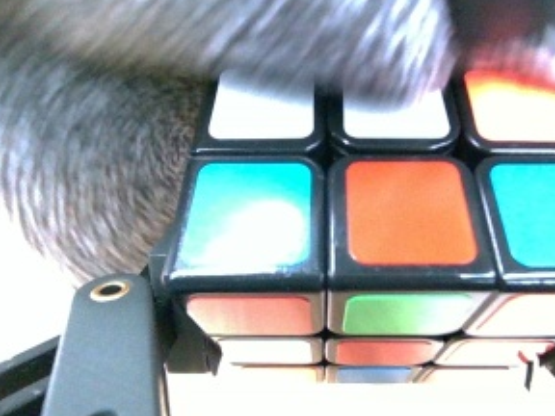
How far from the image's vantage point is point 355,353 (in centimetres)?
8.1

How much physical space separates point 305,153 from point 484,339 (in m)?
0.05

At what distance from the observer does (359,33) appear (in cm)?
7.5

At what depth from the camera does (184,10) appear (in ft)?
0.26

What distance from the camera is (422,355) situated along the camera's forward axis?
81 millimetres

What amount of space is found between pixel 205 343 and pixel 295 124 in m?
0.05

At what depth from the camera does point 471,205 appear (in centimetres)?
6.0

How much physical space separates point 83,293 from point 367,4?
7.0cm

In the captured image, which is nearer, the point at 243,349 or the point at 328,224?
the point at 328,224

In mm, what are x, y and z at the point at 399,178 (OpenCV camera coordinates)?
(19, -5, 64)

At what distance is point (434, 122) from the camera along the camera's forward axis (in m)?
0.07

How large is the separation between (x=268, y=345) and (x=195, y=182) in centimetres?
3.4

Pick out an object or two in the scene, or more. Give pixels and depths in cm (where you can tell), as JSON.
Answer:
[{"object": "grey knitted cloth", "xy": [89, 166]}, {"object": "colour-tiled puzzle cube", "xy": [409, 212], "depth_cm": 6.0}]

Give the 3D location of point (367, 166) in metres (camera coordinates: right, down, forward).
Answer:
(0.014, -0.007, 0.065)

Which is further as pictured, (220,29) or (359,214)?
(220,29)

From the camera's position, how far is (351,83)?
0.231 feet

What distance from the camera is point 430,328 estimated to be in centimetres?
6.8

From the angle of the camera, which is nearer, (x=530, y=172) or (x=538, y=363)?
(x=530, y=172)
